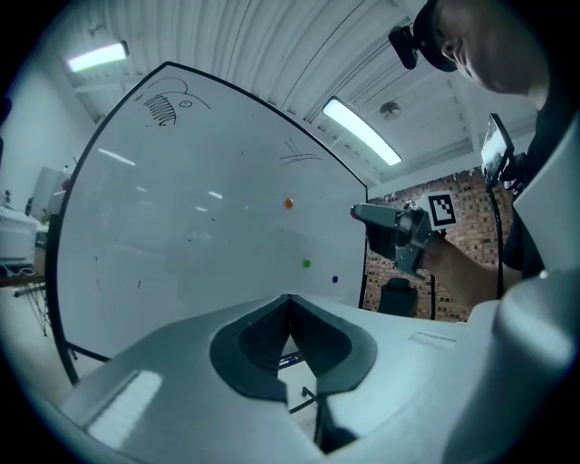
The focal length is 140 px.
How much more distant than the spot at pixel (271, 292) is the spot at pixel (349, 144)? Tell me briefly.
My estimate is 145 centimetres.
Say which is more distant from the camera: the spot at pixel (347, 222) or the spot at pixel (360, 144). Tell me briefly.
That's the spot at pixel (360, 144).
Verify: the spot at pixel (405, 292) has smaller depth from the camera than the spot at pixel (333, 225).
No
depth from camera for the spot at pixel (216, 178)
Tell me briefly.
31 centimetres, roughly.
Report the point-to-point distance between the spot at pixel (349, 144) and the spot at pixel (333, 225). Tell me briefly.
195 centimetres or so.
